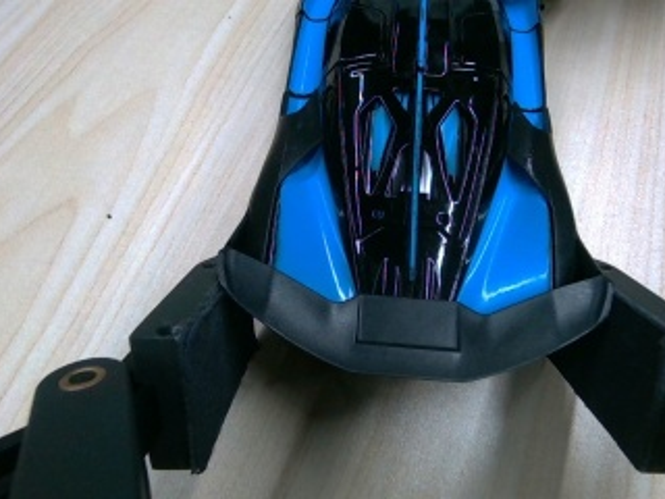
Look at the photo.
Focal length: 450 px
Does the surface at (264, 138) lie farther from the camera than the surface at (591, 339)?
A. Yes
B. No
A. Yes
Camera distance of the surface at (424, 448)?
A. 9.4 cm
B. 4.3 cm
A. 9.4 cm
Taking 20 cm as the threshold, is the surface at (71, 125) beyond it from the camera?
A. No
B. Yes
A. No
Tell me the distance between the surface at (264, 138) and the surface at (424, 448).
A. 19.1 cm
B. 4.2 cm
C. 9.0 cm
C. 9.0 cm
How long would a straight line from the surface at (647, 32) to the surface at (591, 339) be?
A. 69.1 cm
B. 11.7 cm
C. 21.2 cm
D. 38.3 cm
B. 11.7 cm
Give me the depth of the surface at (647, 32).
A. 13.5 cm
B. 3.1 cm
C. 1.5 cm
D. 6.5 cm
A. 13.5 cm
